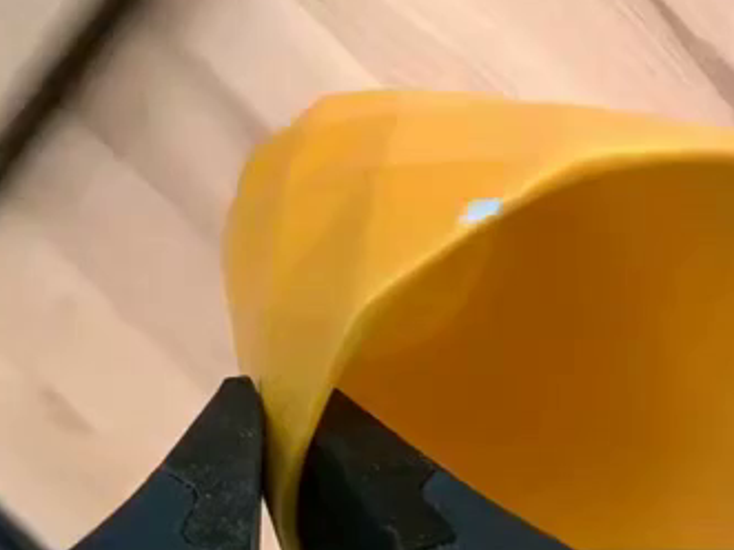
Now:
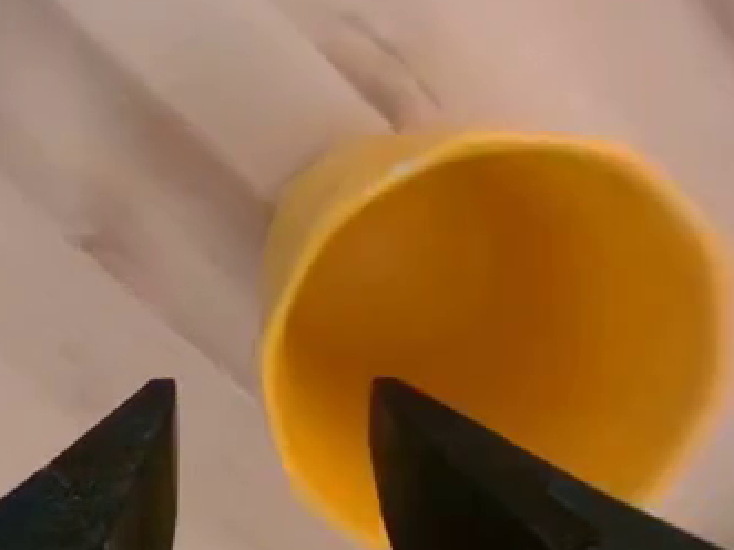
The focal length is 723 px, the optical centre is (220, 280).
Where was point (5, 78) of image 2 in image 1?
[186, 140]
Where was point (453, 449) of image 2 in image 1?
on the gripper
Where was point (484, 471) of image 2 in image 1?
on the gripper
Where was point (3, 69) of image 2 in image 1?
[185, 134]
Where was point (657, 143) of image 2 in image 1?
hidden
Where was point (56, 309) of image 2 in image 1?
[209, 315]
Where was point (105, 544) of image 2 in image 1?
on the gripper
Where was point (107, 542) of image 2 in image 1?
on the gripper
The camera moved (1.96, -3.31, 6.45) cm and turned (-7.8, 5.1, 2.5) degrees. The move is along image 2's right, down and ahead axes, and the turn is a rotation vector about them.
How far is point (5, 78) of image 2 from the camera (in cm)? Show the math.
Same point in image 1: (186, 140)
Lens distortion: small
Without the rotation = (186, 140) rotated by (7.8, -5.1, -2.5) degrees = (110, 36)
Parallax in x = 110 - 5 = 105 px
Pixels from centre = 110 - 220 = -110 px
Depth = (focal length · move right - pixels from centre · move ahead) / parallax = (723 · 1.96 - (-110) · 6.45) / 105 = (1417.08 - (-709.5)) / 105 = 2126.58 / 105 = 20.3 cm
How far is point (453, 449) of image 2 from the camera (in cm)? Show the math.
Same point in image 1: it moves with the camera, so can't triangulate
Depth ≈ 8.1 cm
